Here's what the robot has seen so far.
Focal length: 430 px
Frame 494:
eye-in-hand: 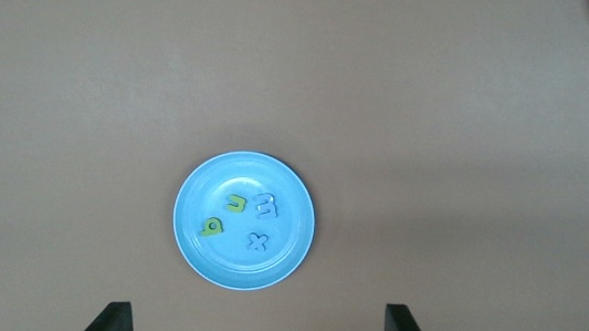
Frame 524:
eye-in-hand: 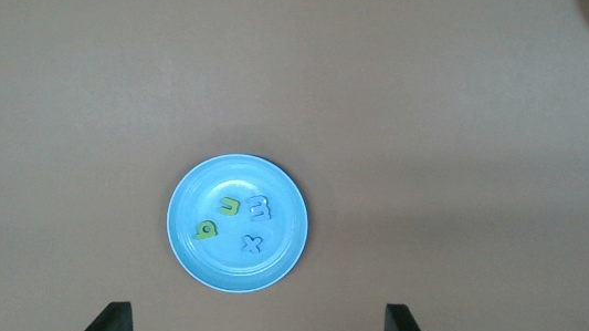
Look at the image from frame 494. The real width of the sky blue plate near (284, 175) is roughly 20.1 cm.
